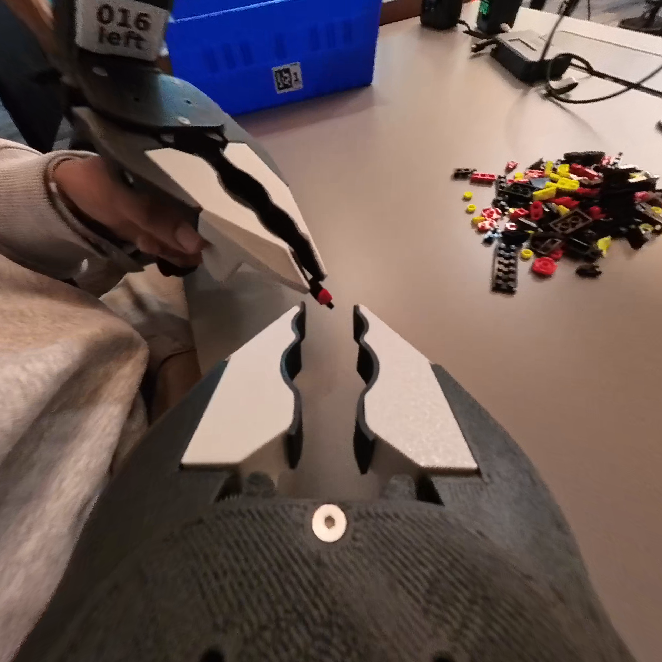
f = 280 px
The camera is separated from the spot at pixel (237,111) by 16.4 in.
Ranking the beige worktop at (412,222) and the blue plastic bin at (272,50) by depth, the farther comes out as the blue plastic bin.
The distance between the lens and the spot at pixel (587,96) is 13.8 in.
The range from the camera to the spot at pixel (349,398) is 6.9 in.
In camera coordinates, the spot at pixel (40,60) has a depth of 32.8 in.
The 3D distance between the blue plastic bin at (272,50) and the spot at pixel (349,398) comes to 18.3 in.
